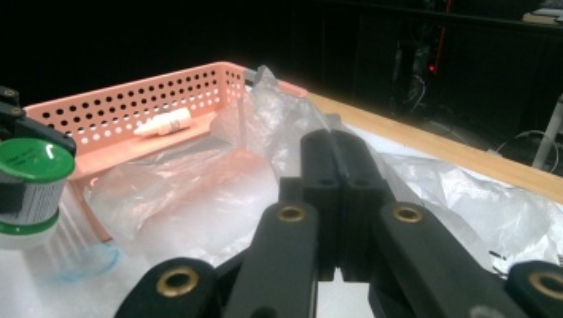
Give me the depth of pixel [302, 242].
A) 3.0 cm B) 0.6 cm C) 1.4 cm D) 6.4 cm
D
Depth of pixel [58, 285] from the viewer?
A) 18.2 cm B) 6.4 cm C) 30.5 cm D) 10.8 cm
C
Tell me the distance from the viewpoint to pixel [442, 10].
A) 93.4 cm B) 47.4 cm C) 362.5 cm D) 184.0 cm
D
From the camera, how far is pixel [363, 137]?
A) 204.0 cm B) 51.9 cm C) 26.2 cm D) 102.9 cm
B
